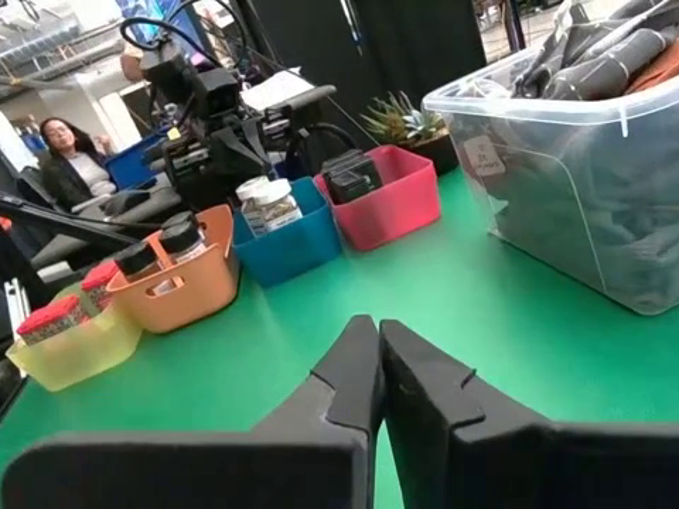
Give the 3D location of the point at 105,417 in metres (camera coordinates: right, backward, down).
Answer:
(-0.233, -0.449, 0.162)

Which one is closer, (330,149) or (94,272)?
(94,272)

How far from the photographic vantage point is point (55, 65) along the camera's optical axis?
414.4 centimetres

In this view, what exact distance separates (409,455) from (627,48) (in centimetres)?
34.4

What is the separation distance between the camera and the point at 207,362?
0.471 m

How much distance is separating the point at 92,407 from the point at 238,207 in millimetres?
355

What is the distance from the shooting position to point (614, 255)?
28.9cm

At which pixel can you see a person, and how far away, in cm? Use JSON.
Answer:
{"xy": [67, 149], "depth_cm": 331.6}

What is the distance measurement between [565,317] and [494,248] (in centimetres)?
13.4

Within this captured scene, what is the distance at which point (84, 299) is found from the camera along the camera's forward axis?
1.938 feet

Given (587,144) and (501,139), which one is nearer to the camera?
(587,144)

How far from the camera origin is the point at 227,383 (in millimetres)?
420

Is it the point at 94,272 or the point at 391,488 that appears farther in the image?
the point at 94,272

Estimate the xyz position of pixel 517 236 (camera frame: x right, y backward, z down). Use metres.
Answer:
(0.158, -0.411, -0.016)

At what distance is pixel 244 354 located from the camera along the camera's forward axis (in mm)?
456

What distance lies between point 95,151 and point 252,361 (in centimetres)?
361.3

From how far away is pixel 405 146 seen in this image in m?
0.670

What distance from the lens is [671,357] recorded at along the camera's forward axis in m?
0.266
